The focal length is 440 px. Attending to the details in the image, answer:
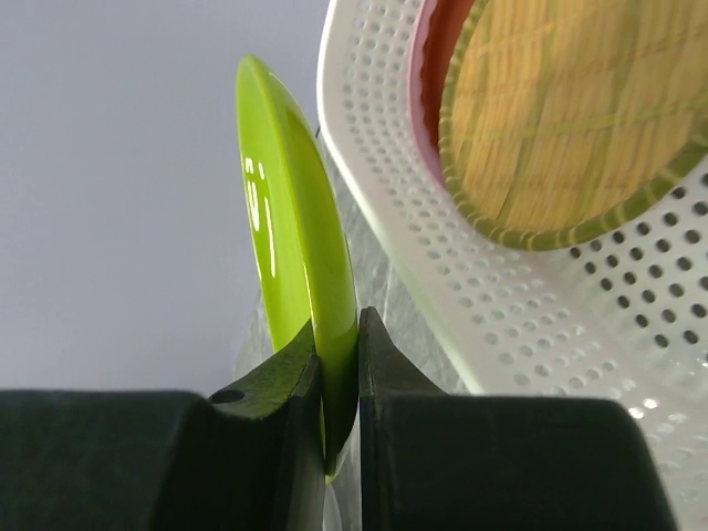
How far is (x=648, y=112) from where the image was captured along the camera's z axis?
0.562 ft

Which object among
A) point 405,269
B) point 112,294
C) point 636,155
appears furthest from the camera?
point 112,294

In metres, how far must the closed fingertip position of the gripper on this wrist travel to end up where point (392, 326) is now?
0.253

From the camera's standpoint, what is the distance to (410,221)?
0.256 metres

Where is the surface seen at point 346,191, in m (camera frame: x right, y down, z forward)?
(-0.017, -0.077, 0.471)

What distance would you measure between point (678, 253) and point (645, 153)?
0.054 m

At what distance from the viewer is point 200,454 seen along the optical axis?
33mm

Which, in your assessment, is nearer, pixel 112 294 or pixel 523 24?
pixel 523 24

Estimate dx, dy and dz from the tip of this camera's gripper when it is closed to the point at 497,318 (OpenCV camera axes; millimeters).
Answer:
(73, 9, 68)

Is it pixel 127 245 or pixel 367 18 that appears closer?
pixel 367 18

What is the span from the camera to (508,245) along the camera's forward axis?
0.219m

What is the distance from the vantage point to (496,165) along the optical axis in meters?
0.246

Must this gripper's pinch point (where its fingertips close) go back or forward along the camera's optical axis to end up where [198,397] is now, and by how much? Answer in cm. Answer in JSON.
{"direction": "back", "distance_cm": 11.5}

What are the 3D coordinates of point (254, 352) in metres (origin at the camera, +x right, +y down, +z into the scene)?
(-0.194, 0.161, 0.784)

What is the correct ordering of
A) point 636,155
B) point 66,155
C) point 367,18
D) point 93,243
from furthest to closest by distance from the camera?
point 93,243 > point 66,155 > point 367,18 > point 636,155

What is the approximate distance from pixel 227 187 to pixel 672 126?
524 millimetres

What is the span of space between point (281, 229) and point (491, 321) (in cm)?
11.2

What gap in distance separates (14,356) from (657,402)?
2.752ft

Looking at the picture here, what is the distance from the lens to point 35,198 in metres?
0.497

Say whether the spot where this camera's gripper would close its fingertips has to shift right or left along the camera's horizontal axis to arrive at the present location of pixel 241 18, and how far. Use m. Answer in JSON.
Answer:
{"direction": "left", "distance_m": 0.115}

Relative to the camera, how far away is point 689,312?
0.188m

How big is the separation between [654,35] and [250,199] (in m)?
0.192

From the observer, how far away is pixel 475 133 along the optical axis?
0.865ft

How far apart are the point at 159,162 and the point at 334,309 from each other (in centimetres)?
49.9

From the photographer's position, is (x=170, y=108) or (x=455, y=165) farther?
(x=170, y=108)

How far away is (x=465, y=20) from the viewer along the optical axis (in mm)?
282

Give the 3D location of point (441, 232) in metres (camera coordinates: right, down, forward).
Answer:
(0.047, -0.018, 0.255)
